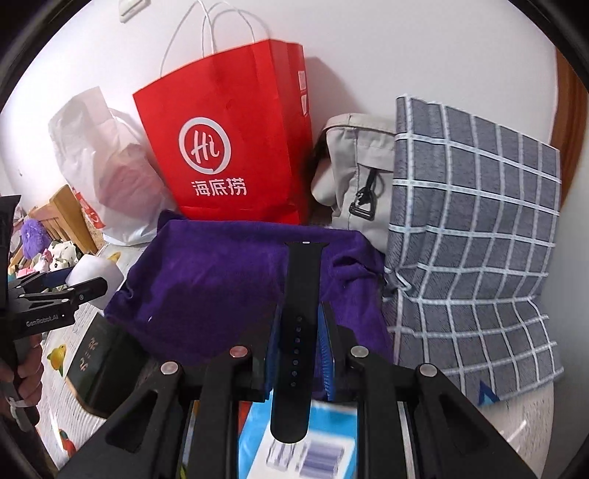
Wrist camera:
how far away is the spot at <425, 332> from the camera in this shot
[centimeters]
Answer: 19.7 cm
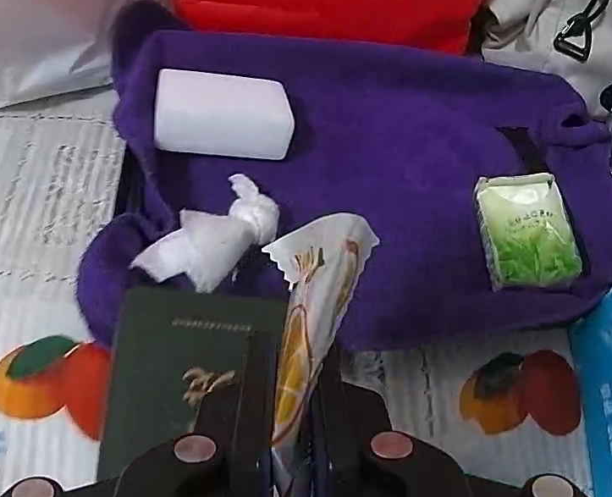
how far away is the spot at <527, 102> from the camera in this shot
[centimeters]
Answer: 38.3 cm
